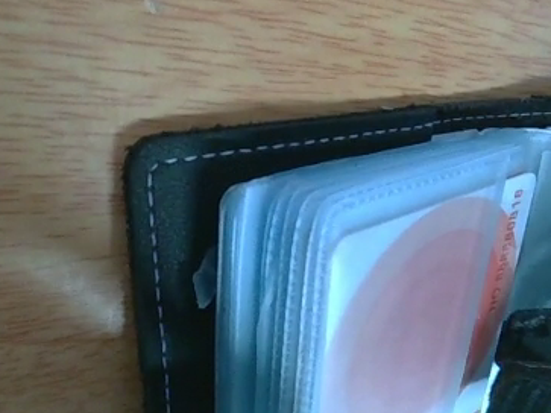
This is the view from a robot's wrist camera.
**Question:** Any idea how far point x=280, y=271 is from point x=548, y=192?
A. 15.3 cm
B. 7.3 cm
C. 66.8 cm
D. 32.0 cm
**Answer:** B.

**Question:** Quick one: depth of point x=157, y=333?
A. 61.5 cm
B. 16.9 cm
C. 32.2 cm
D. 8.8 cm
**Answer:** D.

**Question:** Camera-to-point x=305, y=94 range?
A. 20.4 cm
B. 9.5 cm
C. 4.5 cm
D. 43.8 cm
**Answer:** B.

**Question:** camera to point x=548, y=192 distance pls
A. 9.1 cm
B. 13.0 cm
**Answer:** B.

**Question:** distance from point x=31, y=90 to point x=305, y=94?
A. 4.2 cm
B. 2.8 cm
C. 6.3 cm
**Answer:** A.

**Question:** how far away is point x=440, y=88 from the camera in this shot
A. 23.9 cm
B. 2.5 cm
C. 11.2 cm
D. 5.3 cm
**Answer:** C.

